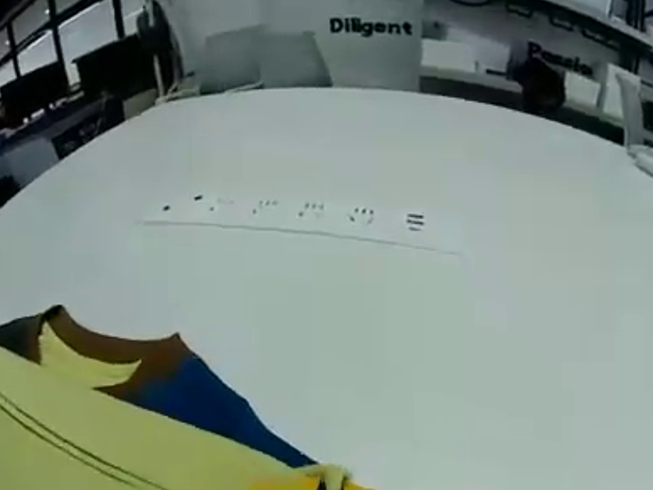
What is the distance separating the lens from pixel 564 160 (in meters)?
0.442

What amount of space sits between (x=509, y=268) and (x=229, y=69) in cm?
195.8

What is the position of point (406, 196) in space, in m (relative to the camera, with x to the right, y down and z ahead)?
(0.072, -0.046, 0.317)

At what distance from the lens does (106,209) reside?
34.5 centimetres

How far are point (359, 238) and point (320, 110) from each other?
1.330 ft

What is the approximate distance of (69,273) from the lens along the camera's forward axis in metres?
0.253

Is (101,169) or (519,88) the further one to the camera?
(519,88)

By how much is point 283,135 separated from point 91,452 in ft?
1.439

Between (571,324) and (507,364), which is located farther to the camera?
(571,324)

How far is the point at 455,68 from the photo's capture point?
155.6 cm

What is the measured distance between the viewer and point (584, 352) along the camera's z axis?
0.167m

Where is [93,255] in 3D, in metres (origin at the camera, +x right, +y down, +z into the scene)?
(-0.209, -0.002, 0.272)

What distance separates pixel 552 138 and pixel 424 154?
13.12 inches

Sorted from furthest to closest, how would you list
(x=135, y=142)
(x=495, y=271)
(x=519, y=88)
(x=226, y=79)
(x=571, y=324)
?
(x=226, y=79)
(x=519, y=88)
(x=135, y=142)
(x=495, y=271)
(x=571, y=324)

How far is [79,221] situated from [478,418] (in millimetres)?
417

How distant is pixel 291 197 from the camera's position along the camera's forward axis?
32.0 cm

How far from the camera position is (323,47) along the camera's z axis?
2.152 meters

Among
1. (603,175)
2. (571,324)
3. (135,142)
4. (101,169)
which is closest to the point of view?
(571,324)

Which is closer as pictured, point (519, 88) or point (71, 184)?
point (71, 184)

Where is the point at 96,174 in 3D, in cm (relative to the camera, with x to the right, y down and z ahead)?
(-34.8, -12.8, 46.0)

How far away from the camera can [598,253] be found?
0.824ft

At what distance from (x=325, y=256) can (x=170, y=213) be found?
0.169 metres

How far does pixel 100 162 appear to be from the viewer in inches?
20.07
